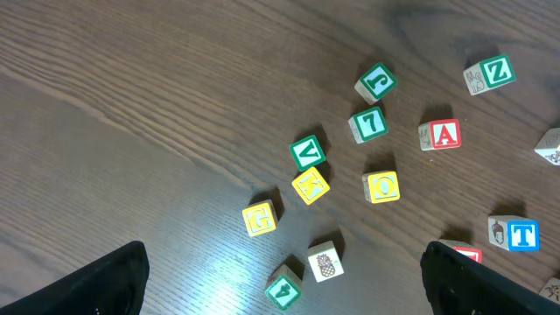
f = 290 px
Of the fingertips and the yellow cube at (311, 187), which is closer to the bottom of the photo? the fingertips
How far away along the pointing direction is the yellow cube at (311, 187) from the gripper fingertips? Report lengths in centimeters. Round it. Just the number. 18
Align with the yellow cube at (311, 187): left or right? right
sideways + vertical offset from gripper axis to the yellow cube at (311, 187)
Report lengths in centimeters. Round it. right by 3, then down by 9
